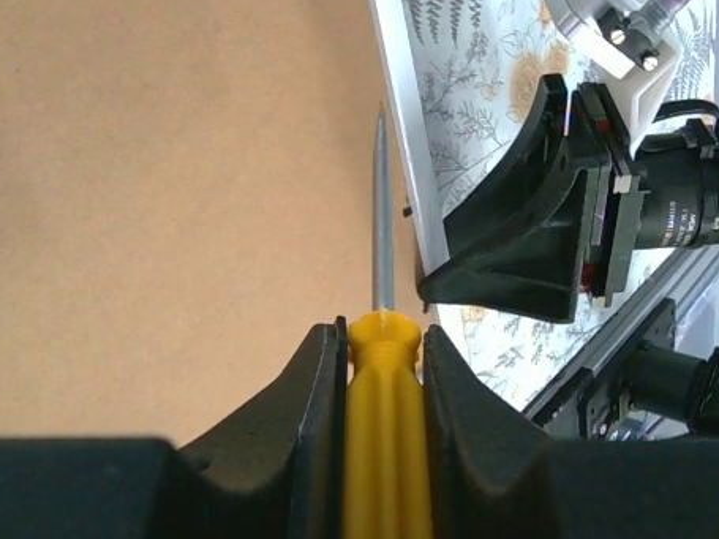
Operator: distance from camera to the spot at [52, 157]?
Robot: Maybe 0.237 metres.
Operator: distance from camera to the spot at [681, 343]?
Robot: Maybe 0.762 metres.
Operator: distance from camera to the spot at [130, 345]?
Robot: Maybe 0.271 metres.
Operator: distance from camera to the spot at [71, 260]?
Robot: Maybe 0.248 metres.
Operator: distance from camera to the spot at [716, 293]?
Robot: Maybe 0.824 metres.
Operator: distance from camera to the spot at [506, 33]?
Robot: Maybe 0.412 metres.
